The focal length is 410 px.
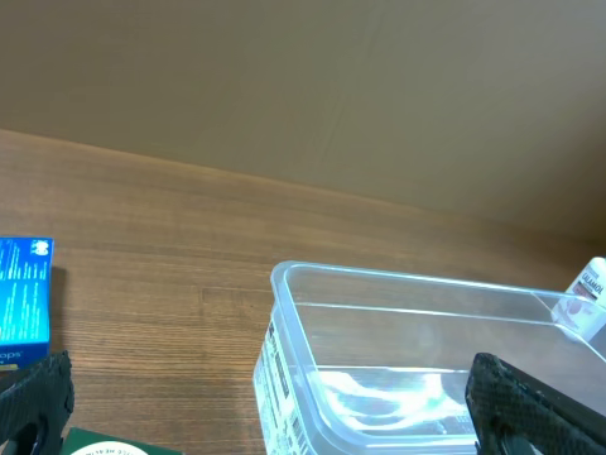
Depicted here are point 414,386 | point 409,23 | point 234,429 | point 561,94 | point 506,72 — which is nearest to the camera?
point 234,429

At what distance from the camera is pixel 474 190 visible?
30.12 inches

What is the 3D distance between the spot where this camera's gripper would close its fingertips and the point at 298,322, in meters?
0.132

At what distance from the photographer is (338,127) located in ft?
2.074

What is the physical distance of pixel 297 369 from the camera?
0.674ft

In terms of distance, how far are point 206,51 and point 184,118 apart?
9.6 cm

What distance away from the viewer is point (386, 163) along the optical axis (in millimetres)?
690

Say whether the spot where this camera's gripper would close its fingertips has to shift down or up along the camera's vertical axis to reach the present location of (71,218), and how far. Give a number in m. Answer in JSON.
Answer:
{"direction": "up", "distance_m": 0.044}

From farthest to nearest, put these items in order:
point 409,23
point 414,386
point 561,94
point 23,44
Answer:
point 561,94 → point 409,23 → point 23,44 → point 414,386

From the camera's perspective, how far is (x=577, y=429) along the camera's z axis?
6.5 cm

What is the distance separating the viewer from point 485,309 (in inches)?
14.08

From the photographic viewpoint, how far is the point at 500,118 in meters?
0.690

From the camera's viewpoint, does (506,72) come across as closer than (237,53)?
No

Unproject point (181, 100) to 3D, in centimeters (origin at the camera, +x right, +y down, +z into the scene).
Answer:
(-16.9, -17.5, 55.4)

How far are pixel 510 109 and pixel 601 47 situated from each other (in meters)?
0.150

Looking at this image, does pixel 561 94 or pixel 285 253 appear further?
pixel 561 94

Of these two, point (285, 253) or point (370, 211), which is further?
point (370, 211)

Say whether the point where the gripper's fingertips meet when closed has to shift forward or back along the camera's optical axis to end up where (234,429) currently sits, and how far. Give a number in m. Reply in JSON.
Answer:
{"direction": "forward", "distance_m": 0.176}

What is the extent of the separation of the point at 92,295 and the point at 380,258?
35.1 centimetres

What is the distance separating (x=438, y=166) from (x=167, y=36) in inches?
18.69

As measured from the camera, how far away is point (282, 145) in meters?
0.628

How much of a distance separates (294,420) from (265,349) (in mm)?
71

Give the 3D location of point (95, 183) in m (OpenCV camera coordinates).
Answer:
(-0.250, -0.053, 0.474)

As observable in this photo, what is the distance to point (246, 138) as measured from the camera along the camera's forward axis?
60.8cm

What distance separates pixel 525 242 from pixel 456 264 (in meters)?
0.262

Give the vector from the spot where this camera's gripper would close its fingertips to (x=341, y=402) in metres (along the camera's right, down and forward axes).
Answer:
(0.038, 0.102, 0.226)

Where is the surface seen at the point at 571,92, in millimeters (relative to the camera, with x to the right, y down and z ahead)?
(433, -218, 693)
